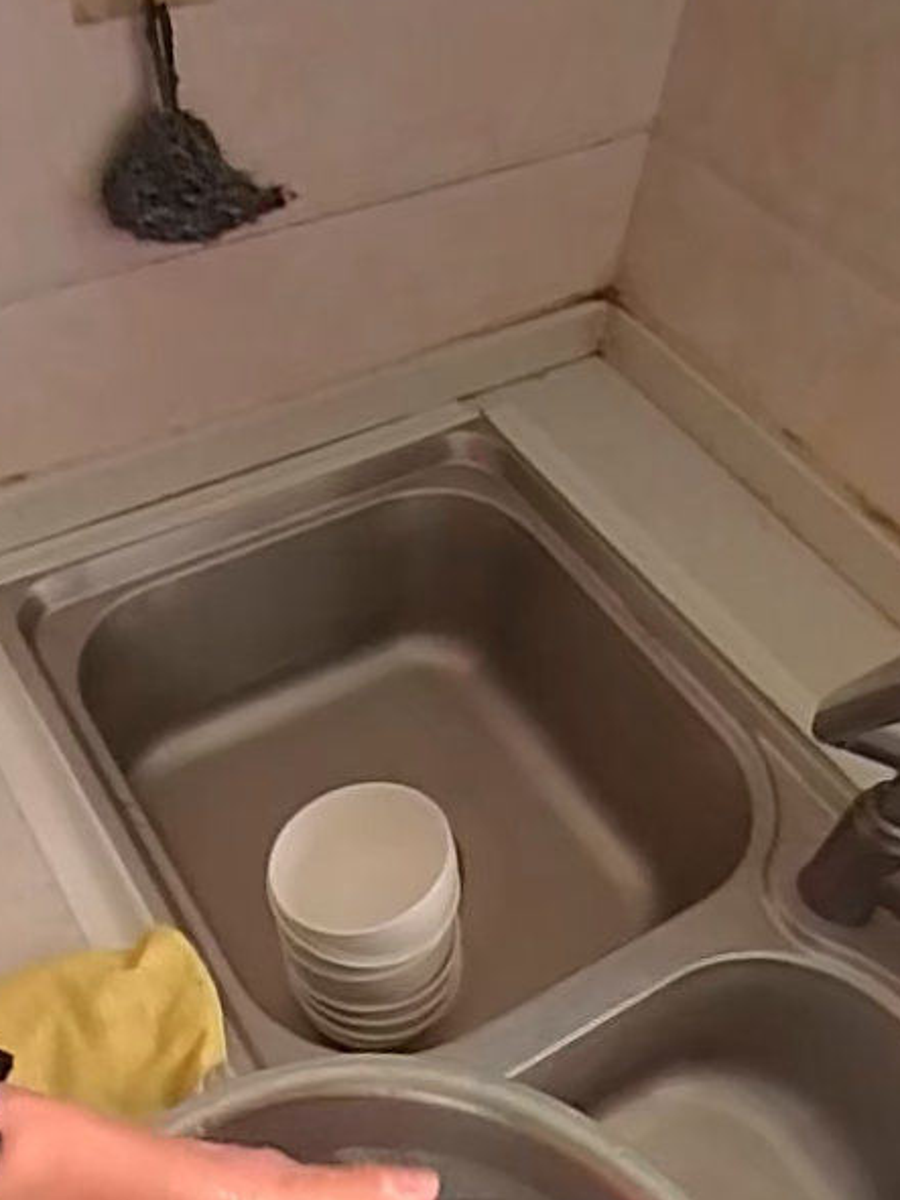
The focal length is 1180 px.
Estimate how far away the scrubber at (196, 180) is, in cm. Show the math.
Edges: (97, 190), (290, 191)
Physical size ≈ 10.2 cm
Size in the image = √((290 − 97)² + (191 − 190)²) = 193 px
Distance from the camera = focal length × physical size ÷ size in the image = 1180 × 10.2 ÷ 193 = 62.4 cm
